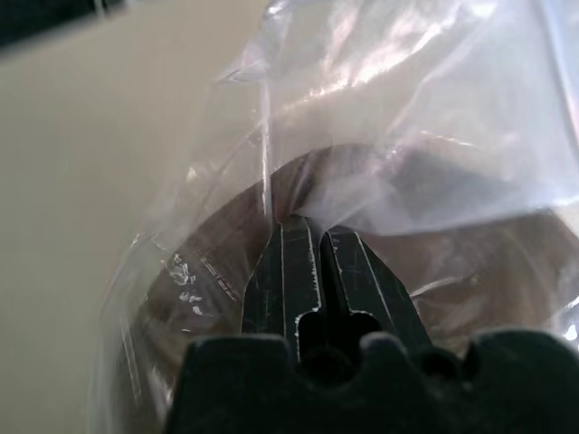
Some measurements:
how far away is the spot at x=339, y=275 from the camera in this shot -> 2.9 inches
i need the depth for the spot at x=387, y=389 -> 2.4 inches
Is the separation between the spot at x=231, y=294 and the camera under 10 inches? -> Yes
